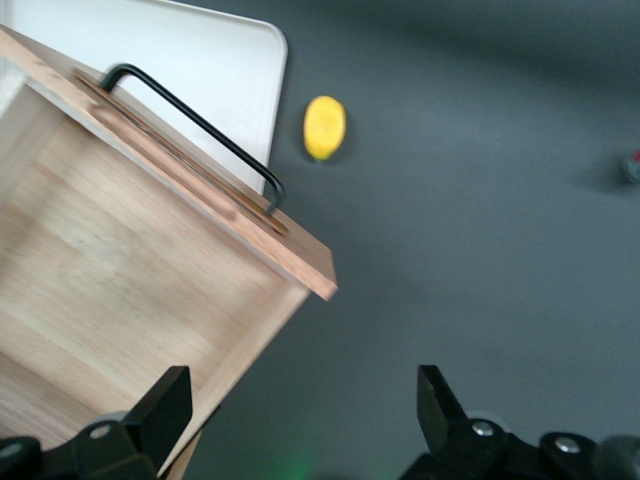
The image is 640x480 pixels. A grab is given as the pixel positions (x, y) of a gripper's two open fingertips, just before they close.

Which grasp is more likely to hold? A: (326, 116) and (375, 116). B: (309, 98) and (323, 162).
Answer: B

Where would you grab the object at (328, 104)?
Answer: [[298, 129], [350, 129]]

